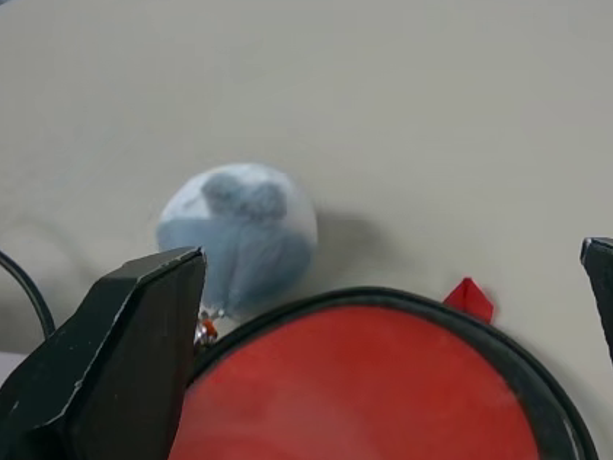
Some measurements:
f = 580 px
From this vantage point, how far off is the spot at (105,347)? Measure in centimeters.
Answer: Roughly 6.7 centimeters from the viewpoint.
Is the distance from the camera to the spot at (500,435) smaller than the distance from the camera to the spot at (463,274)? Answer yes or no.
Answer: Yes.
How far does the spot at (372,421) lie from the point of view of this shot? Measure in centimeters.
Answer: 22.9 centimeters.
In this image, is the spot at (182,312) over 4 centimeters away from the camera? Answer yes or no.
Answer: Yes.
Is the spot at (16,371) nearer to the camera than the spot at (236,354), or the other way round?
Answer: That's the spot at (16,371).
